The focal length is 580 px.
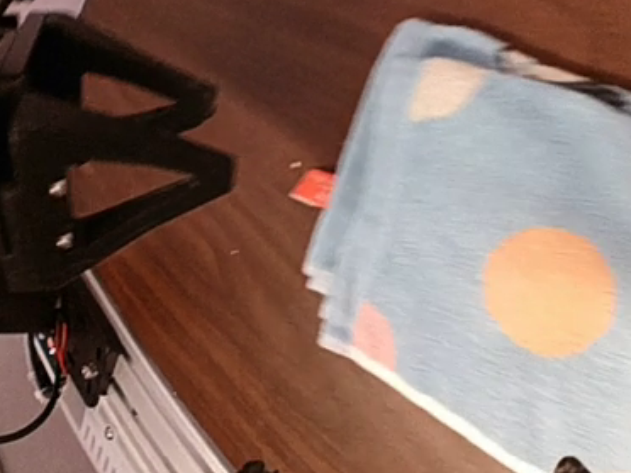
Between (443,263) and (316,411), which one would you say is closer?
(443,263)

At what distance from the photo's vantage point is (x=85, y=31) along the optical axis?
0.694 feet

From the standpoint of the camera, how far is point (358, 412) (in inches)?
9.95

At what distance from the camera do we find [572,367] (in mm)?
175

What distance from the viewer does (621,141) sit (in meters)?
0.162

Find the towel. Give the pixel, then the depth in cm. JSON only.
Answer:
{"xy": [614, 306], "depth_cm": 16.3}

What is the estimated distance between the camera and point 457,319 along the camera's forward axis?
20.4 centimetres

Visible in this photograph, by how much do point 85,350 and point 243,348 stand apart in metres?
0.170

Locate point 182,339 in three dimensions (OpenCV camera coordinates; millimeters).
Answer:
(-81, 63, 340)

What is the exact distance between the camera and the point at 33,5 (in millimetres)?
465

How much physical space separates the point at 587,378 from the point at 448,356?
53 millimetres

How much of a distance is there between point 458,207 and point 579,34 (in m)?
0.081

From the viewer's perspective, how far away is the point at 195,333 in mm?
332

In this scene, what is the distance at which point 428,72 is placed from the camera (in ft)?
0.665

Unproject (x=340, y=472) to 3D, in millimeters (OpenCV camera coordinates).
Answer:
(9, 112, 259)

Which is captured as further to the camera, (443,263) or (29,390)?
(29,390)

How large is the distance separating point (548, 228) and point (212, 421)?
8.93 inches

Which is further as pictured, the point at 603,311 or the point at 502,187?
the point at 502,187
